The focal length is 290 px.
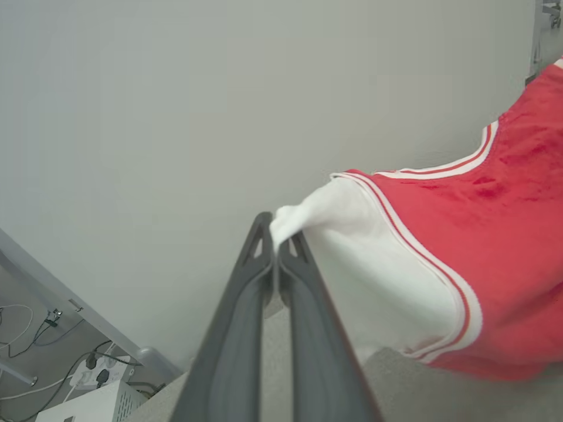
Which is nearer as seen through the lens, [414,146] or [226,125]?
[226,125]

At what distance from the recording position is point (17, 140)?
1.257 ft

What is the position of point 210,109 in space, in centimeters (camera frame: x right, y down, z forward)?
(-11.9, -17.1, 46.7)

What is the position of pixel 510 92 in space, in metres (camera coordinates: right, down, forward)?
(0.568, -0.295, 0.712)

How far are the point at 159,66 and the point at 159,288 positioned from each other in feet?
1.402

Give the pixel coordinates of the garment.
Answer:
(522, 234)

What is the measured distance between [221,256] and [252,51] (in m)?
0.399

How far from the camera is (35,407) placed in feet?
3.006

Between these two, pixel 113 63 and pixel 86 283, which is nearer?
pixel 113 63

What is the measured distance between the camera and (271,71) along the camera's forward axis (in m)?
0.476

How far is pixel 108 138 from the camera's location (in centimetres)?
42.9

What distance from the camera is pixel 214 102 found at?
46.4 centimetres

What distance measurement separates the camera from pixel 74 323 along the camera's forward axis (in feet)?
3.984

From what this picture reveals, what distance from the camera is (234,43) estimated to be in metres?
0.435

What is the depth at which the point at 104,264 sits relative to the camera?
521 mm

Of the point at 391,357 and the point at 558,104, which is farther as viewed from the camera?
the point at 391,357

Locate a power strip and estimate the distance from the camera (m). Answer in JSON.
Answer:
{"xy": [99, 369], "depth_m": 0.928}

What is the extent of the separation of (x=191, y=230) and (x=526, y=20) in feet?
2.865

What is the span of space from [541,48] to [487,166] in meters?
0.701

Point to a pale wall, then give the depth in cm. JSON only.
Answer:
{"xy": [182, 117], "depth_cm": 45.5}
